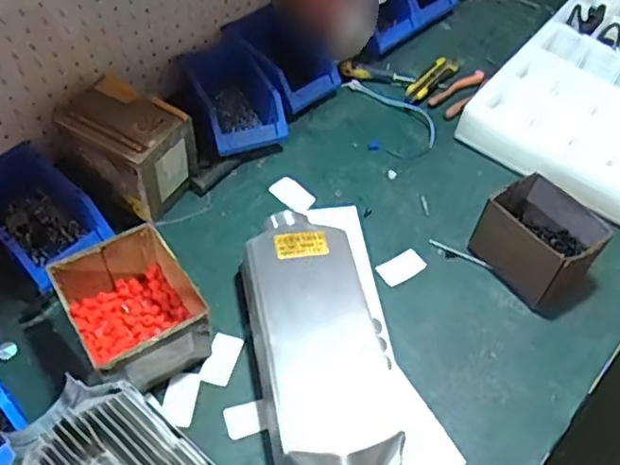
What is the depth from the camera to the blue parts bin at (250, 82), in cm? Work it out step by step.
Edges: (218, 39), (260, 148)
True size across the line of sight ≈ 17.9 cm
Size in the image = √((260 - 218)² + (148 - 39)²) = 117 px
Focal length ≈ 640 px
Distance from the camera = focal length · true size / size in the image = 640 · 17.9 / 117 = 97.9 cm
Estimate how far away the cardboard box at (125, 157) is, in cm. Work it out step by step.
Edges: (81, 92), (186, 189)
True size across the line of sight ≈ 19.5 cm
Size in the image = √((186 - 81)² + (189 - 92)²) = 143 px
Distance from the camera = focal length · true size / size in the image = 640 · 19.5 / 143 = 87.3 cm
